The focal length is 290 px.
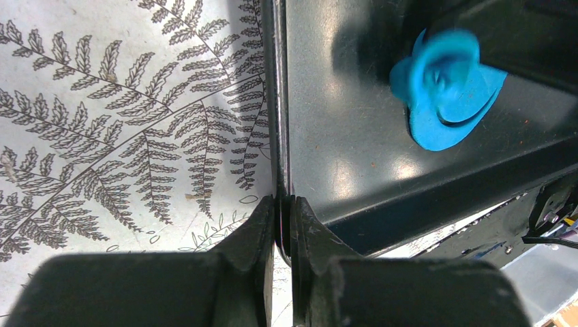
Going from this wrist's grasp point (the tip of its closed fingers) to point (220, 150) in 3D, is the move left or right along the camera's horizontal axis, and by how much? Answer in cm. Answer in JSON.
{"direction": "left", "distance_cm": 2.8}

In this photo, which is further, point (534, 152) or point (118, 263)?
point (534, 152)

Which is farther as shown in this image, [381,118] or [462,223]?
[462,223]

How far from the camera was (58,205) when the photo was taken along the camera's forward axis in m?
0.108

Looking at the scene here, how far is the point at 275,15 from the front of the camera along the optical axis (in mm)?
98

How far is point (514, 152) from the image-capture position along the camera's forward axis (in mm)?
237

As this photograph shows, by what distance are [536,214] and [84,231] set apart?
39.7 centimetres

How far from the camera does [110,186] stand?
4.46 inches

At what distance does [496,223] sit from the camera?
0.287m

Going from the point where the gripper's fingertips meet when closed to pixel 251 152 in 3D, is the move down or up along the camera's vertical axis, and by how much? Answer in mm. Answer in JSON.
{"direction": "up", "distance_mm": 25}

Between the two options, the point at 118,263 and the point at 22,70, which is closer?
the point at 118,263

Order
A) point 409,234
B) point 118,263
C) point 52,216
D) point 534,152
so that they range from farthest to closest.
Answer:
point 534,152
point 409,234
point 52,216
point 118,263

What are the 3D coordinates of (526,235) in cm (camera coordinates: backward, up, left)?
(-33.5, -8.0, -27.3)

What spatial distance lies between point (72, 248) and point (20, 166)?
3.9 cm

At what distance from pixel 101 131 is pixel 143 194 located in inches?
1.19

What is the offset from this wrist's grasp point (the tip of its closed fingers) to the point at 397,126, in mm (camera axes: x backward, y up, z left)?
(-14, 41, -62)

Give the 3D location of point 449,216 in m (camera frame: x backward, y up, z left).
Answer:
(-0.193, -0.033, -0.106)

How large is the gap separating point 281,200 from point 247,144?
0.096ft

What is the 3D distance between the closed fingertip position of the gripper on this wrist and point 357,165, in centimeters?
4.7

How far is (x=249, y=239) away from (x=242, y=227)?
0.013 metres

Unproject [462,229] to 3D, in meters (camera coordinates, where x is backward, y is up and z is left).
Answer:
(-0.265, -0.058, -0.157)

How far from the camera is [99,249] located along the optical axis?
0.405ft

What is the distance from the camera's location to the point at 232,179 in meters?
0.135

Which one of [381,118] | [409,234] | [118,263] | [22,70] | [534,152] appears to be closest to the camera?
[118,263]

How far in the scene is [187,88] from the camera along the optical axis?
108mm

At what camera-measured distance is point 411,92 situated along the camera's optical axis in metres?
0.135
